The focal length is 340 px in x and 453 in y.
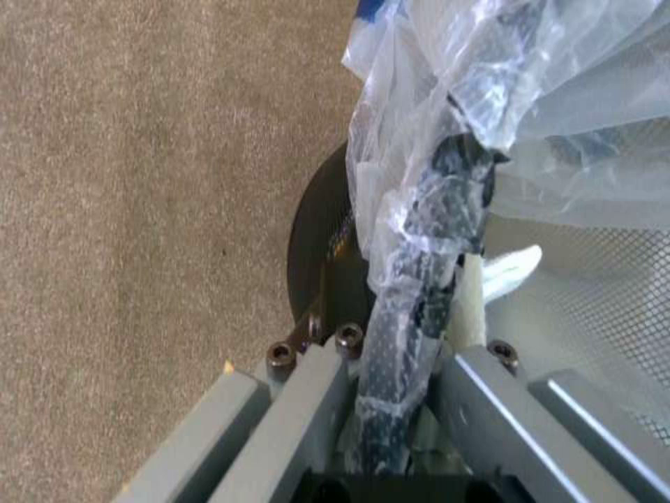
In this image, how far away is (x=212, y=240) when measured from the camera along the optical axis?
0.345 meters

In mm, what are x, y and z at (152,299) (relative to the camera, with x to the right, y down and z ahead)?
(-175, 33, 324)

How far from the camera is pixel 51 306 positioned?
295 millimetres

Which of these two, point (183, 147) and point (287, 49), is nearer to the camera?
point (183, 147)

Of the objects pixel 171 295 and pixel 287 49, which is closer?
pixel 171 295

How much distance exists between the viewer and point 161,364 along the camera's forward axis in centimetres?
32.7

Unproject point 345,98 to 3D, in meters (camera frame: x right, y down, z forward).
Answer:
(0.014, -0.136, 0.399)

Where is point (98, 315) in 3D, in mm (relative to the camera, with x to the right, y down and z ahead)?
(-216, 42, 307)

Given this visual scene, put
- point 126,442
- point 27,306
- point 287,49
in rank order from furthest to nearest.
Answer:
point 287,49
point 126,442
point 27,306

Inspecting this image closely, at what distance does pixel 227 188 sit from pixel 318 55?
15.5 cm

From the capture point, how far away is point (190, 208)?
337 millimetres

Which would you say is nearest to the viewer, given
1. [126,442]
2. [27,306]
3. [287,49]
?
[27,306]

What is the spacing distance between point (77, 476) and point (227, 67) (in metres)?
0.323

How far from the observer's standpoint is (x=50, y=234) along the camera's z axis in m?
0.295

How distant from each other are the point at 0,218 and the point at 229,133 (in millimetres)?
200

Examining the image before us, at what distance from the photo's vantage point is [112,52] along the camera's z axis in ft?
1.025

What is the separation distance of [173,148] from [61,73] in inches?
3.97

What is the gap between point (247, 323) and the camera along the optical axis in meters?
0.358

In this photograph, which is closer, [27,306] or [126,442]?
[27,306]

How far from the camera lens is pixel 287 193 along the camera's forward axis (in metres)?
0.374

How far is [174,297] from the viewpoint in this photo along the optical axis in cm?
33.2

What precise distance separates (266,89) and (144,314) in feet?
0.696

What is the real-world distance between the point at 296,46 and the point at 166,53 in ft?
0.441
